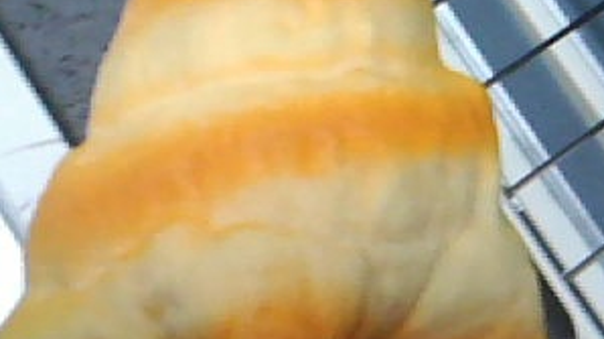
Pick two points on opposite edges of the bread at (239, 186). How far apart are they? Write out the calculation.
Actual size ≈ 5.5 cm
Opposite edges: (44, 198), (497, 171)
Size in the image = √((497 - 44)² + (198 - 171)²) = 454 px
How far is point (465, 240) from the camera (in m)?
0.12
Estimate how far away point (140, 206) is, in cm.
11.2
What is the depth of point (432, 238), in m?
0.11
